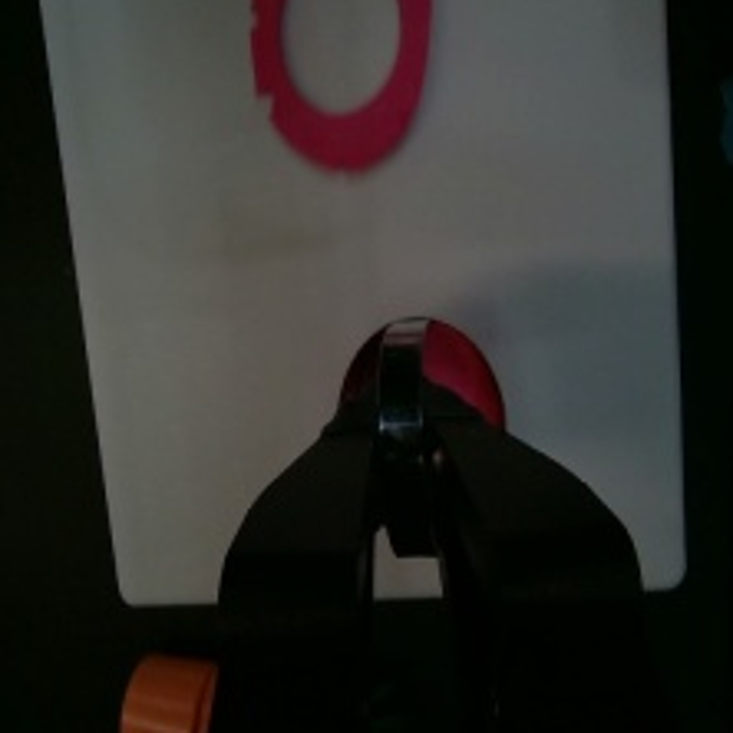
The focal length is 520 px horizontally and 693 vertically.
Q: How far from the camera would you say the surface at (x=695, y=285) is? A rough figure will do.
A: 19 cm.
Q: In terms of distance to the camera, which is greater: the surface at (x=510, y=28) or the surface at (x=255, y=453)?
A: The surface at (x=255, y=453).
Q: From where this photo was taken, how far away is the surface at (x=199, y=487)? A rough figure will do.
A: 24 cm.
